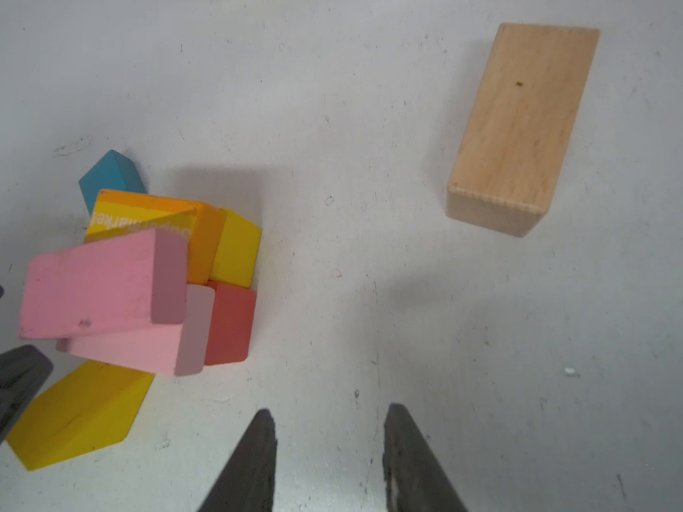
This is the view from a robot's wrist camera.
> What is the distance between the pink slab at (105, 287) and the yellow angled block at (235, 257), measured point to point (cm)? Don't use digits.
five centimetres
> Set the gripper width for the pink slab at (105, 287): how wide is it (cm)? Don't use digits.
three centimetres
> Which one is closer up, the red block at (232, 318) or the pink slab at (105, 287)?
the pink slab
